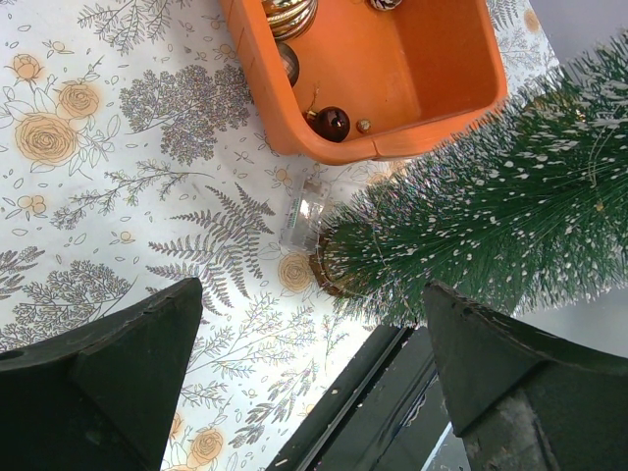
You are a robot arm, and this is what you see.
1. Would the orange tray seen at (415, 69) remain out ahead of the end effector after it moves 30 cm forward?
Yes.
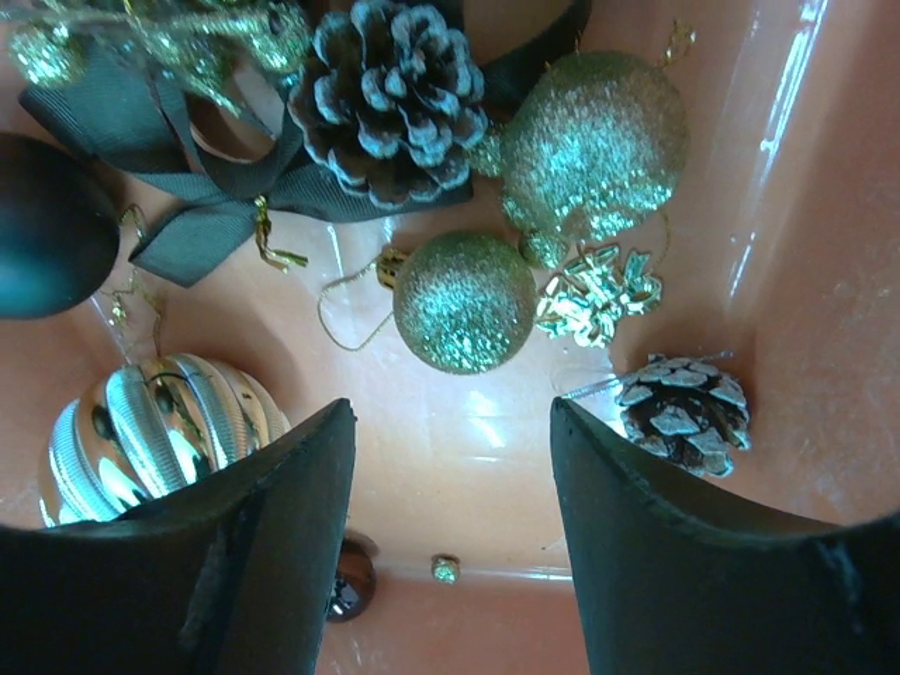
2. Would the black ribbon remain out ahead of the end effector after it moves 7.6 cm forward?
No.
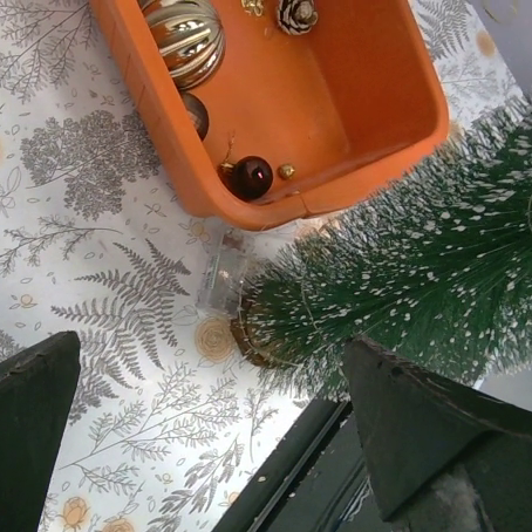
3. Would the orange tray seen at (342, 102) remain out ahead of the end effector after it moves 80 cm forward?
No.
